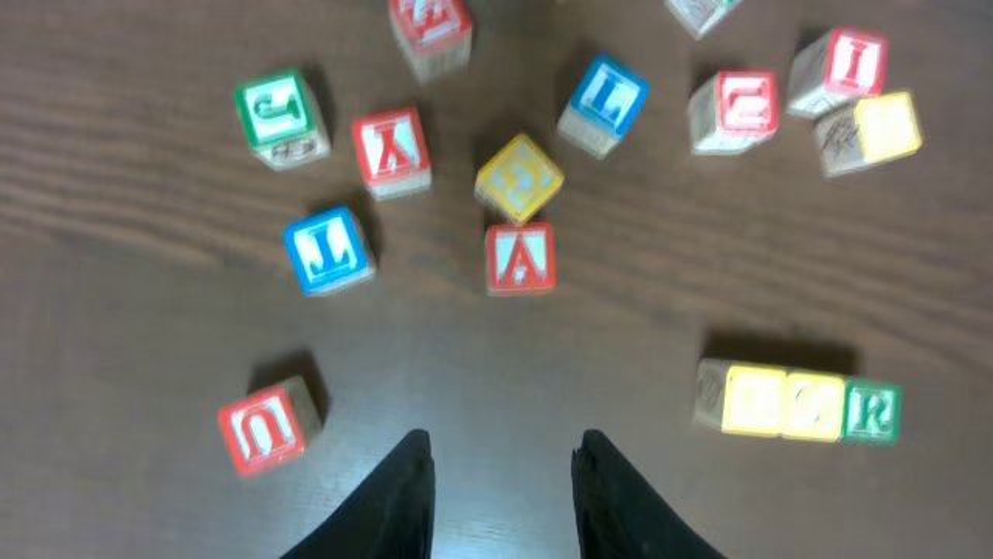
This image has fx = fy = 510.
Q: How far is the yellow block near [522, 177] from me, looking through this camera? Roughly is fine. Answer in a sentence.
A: The yellow block near [522, 177] lies at roughly 23 cm from the camera.
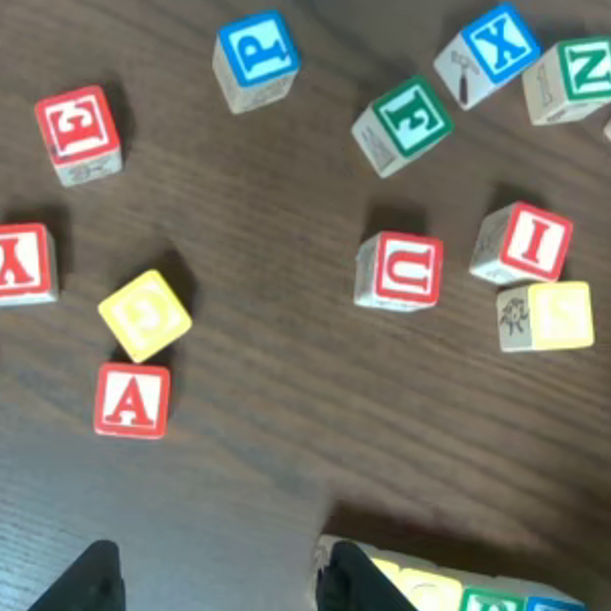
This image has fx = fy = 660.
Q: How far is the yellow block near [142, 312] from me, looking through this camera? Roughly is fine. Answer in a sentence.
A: The yellow block near [142, 312] lies at roughly 28 cm from the camera.
